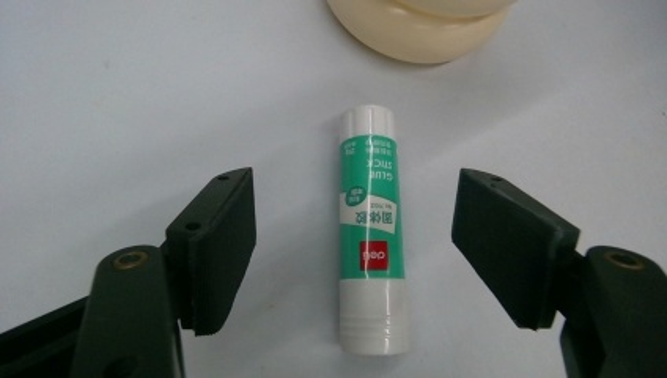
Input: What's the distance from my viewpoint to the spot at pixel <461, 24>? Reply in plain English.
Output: The spot at pixel <461, 24> appears at a camera distance of 154 millimetres.
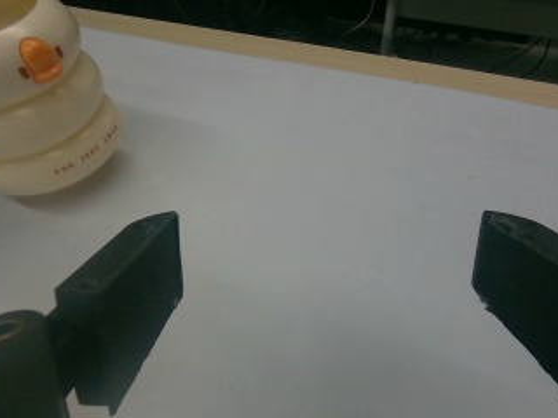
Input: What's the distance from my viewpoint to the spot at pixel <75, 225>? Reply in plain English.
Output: The spot at pixel <75, 225> appears at a camera distance of 256 millimetres.
